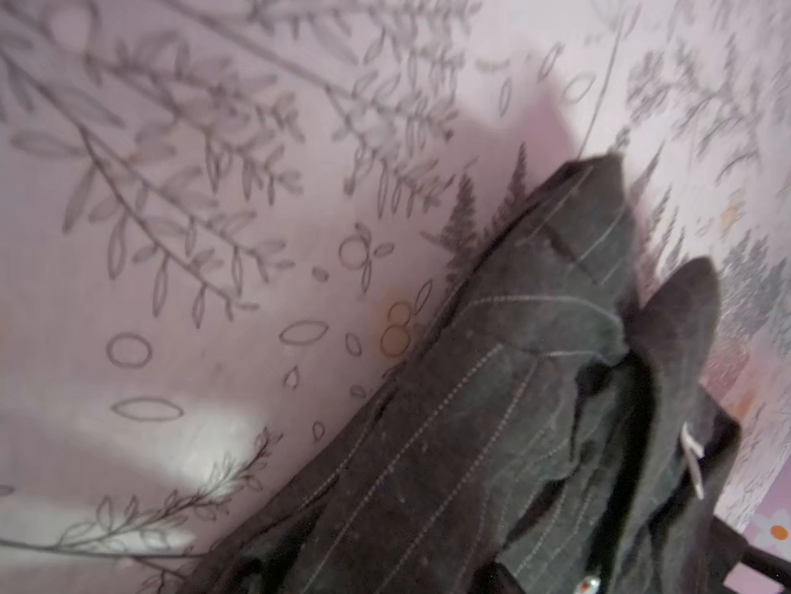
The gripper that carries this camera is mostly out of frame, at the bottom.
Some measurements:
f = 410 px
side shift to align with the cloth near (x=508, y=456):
0.028 m to the right
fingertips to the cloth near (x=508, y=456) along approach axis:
0.006 m
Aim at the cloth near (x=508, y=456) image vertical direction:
up
